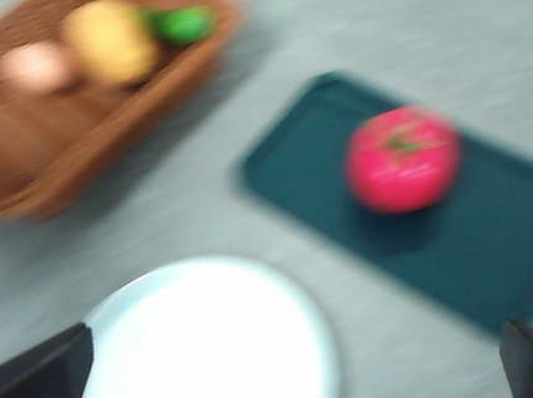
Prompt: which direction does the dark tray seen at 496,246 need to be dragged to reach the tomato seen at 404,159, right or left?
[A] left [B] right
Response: [A] left

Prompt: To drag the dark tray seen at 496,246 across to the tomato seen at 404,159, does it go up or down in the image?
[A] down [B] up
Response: [B] up

